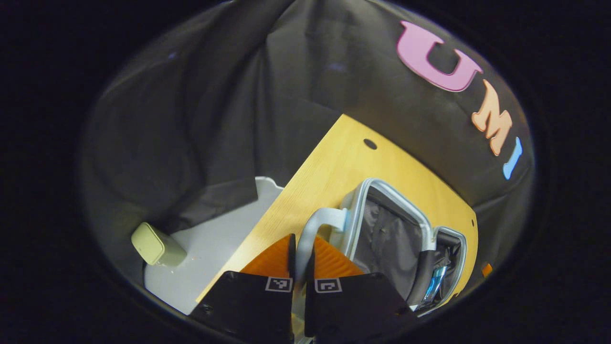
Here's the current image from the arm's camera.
(1) What's the camera depth reading for the spot at (284, 177)?
Solution: The camera is 96.2 centimeters from the spot at (284, 177).
(2) Range to the spot at (263, 234)?
Solution: 19.3 centimeters from the camera.
(3) From where the camera is, is the spot at (308, 91) the more distant one compared to the spot at (188, 118)?
Solution: Yes.
(4) Which one is more distant from the lens: the spot at (326, 178) or the spot at (404, 185)?
Solution: The more distant is the spot at (404, 185).
(5) What's the z-distance of the spot at (374, 69) from the camera?
Solution: The camera is 35.4 centimeters from the spot at (374, 69).
